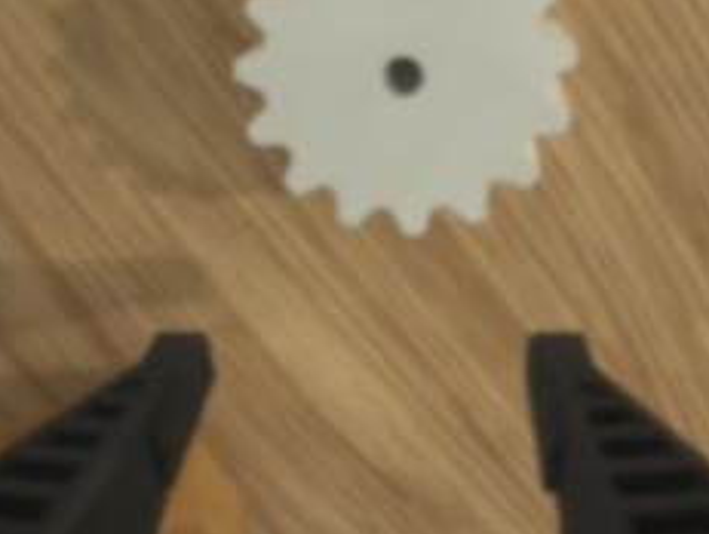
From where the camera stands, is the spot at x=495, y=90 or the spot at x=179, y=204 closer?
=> spot at x=495, y=90
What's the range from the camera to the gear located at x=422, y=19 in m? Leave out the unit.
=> 0.101
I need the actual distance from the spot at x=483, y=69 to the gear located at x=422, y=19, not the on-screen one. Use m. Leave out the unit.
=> 0.011
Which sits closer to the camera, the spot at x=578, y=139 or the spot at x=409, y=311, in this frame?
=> spot at x=578, y=139
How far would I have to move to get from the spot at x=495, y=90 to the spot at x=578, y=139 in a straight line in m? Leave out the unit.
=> 0.031
